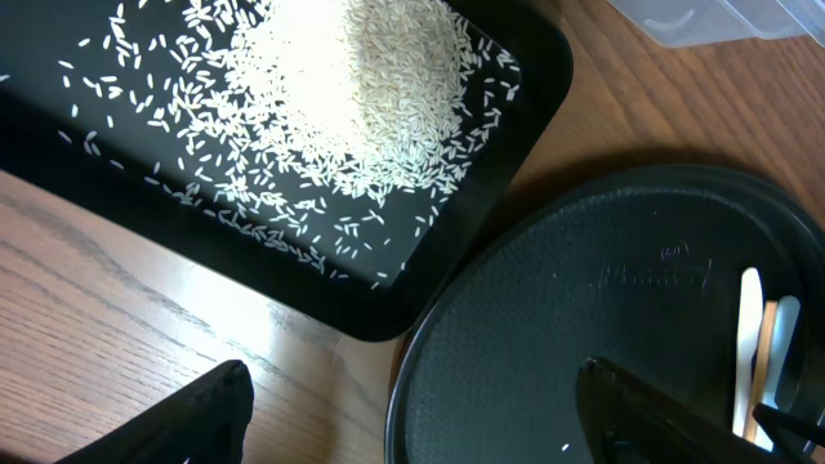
1. Is it an upward or downward move in the gripper's image to point at the black tray at (x=44, y=26)? Format: JSON
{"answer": "up"}
2. Is the black tray at (x=44, y=26) leftward or rightward of the gripper? Format: JSON
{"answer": "left"}
3. In the approach direction, what's the distance between the fingertips and the black tray at (x=44, y=26) in inches? No need to be exact. Format: JSON
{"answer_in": 6}
